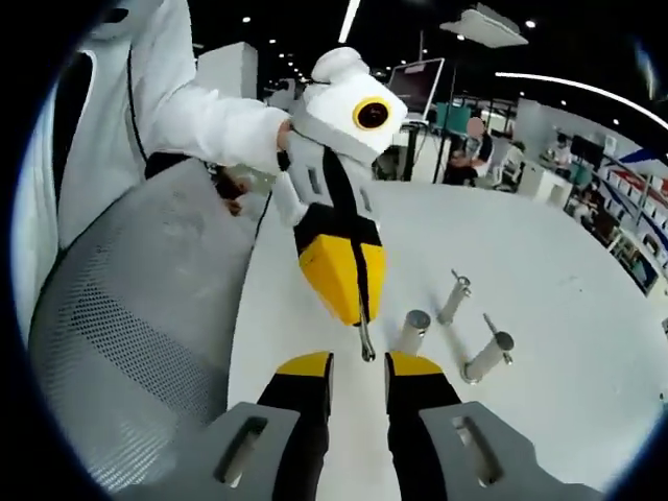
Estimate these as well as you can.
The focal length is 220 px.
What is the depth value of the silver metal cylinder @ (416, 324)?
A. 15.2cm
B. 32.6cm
A
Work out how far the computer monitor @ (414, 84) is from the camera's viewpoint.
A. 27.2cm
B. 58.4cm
B
